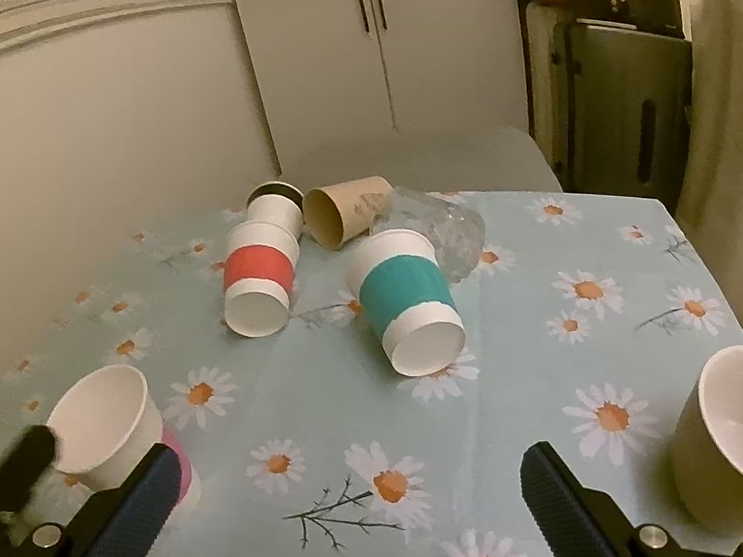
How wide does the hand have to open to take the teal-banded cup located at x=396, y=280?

2.4 inches

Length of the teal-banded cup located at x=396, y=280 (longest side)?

4.2 inches

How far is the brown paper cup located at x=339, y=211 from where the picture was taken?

16.1 inches

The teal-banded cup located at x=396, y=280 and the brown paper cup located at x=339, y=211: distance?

6.2 inches

